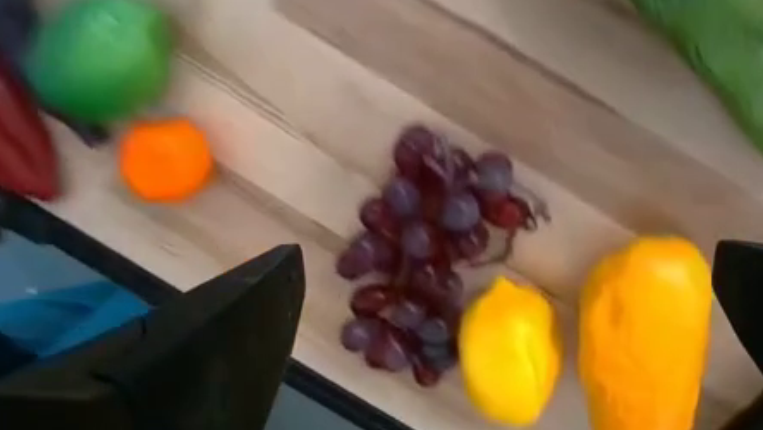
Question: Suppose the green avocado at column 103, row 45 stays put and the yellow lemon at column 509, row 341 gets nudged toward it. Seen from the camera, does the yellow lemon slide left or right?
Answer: Left

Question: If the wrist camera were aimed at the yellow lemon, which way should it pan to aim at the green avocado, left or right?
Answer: Left

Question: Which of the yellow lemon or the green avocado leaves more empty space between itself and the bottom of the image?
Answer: The green avocado

